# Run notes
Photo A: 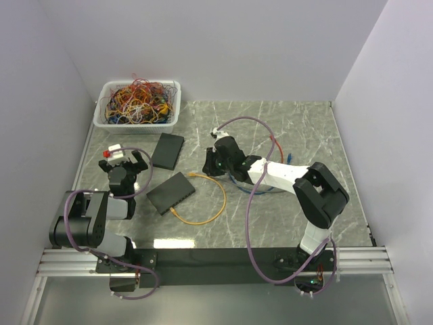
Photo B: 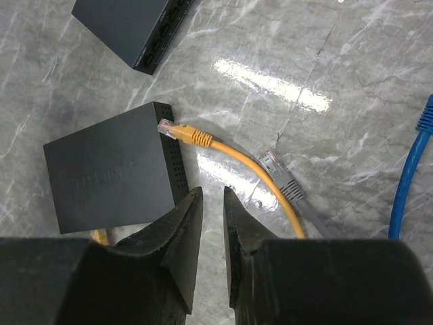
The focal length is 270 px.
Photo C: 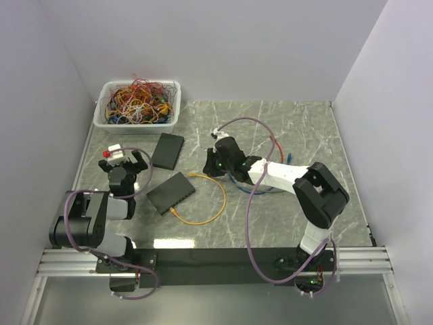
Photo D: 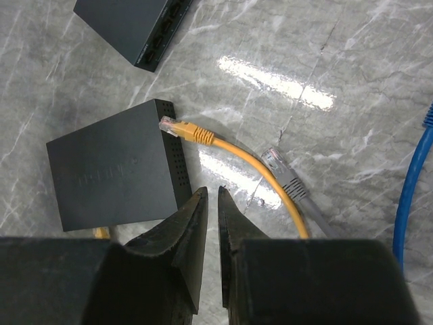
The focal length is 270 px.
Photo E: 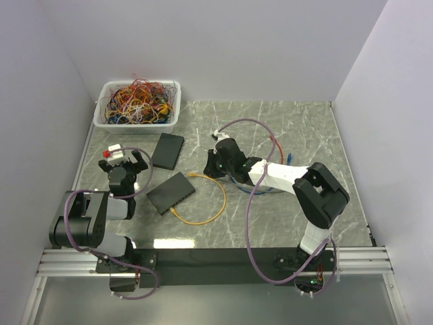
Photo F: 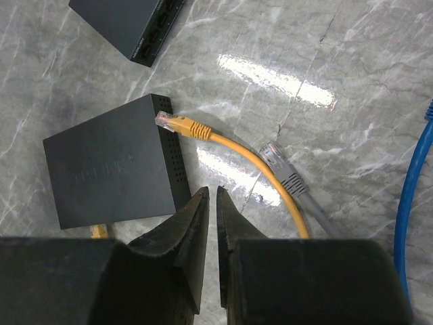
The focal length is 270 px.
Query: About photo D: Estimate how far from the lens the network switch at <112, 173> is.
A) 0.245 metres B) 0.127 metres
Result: A
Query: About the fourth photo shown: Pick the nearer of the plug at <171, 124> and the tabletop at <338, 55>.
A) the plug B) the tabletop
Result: B
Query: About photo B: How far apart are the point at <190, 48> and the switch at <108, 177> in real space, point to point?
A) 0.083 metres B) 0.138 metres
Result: B
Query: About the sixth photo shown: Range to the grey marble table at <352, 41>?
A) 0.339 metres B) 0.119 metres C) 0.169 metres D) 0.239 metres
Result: C
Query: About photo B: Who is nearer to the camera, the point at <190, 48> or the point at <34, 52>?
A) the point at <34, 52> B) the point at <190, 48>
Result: B
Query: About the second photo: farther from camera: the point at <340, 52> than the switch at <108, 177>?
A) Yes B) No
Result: B
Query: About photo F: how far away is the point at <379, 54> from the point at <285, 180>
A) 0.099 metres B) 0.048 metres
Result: A
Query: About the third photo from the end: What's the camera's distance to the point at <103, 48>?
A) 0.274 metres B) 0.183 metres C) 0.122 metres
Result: A
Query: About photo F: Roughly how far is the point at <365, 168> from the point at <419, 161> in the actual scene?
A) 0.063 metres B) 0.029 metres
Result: B
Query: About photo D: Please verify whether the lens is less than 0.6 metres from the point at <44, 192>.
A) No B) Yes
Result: B
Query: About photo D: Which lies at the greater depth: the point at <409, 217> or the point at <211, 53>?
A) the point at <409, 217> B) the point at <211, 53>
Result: B
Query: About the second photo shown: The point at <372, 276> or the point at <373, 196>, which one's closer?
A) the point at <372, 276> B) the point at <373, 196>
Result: A
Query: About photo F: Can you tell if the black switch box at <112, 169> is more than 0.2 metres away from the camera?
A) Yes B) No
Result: A
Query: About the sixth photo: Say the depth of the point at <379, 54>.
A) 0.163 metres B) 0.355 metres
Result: A
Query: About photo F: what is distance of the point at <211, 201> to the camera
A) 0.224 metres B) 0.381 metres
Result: A
